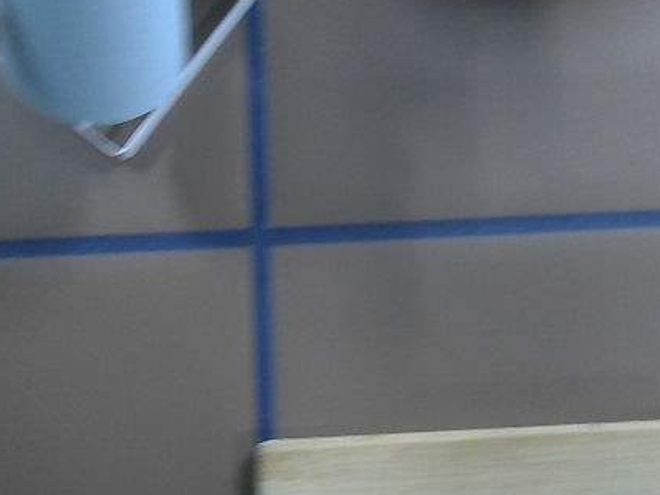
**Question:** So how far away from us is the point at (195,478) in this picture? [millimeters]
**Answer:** ~369mm

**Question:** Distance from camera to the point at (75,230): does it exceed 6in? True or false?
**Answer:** true

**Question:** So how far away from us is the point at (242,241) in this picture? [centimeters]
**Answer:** ~38.6cm

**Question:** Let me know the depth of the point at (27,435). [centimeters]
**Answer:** ~36.5cm

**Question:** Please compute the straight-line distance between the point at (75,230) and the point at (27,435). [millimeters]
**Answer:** ~107mm

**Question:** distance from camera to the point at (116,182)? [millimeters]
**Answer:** ~384mm

